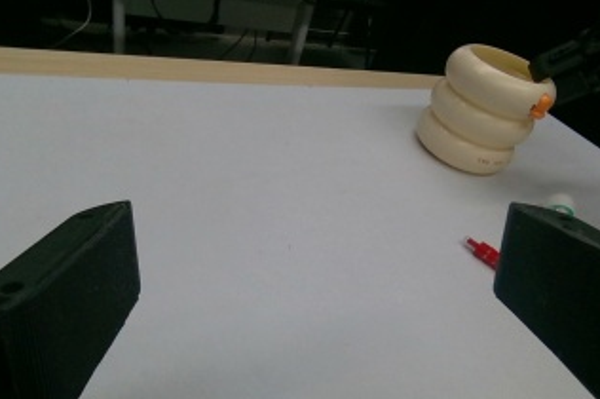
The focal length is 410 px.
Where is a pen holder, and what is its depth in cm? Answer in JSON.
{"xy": [481, 113], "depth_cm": 37.6}
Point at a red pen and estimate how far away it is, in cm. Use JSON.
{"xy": [481, 249], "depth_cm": 31.7}
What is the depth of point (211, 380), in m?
0.197
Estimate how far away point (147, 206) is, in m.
0.272
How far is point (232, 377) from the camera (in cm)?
20.1
